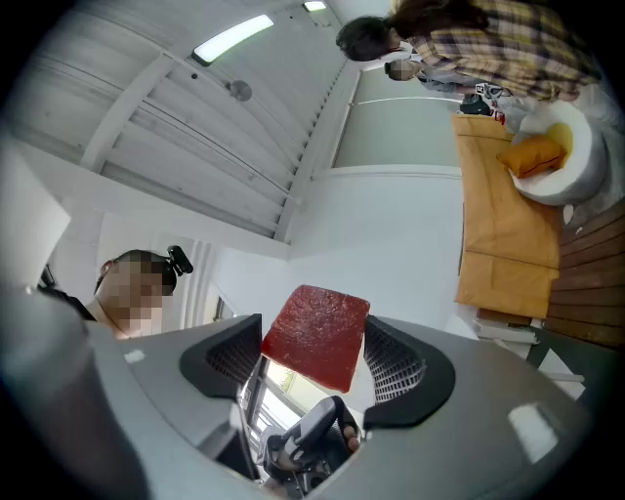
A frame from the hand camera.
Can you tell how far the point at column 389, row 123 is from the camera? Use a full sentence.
The distance from the camera to the point at column 389, row 123 is 168 cm.
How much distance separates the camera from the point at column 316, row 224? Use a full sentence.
The picture puts the point at column 316, row 224 at a depth of 168 cm.
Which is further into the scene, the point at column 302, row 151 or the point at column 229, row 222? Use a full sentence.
Measured from the camera, the farther of the point at column 302, row 151 and the point at column 229, row 222 is the point at column 302, row 151.
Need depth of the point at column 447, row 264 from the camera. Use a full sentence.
The point at column 447, row 264 appears at a camera distance of 90 cm.
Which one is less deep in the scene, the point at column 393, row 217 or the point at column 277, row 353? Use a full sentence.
Out of the point at column 393, row 217 and the point at column 277, row 353, closest to the camera is the point at column 277, row 353.
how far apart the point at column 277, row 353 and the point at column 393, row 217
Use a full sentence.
The 3D distance between the point at column 277, row 353 and the point at column 393, row 217 comes to 141 cm.
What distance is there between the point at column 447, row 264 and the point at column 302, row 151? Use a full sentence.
Measured in 3D, the distance from the point at column 447, row 264 to the point at column 302, row 151 is 223 cm.
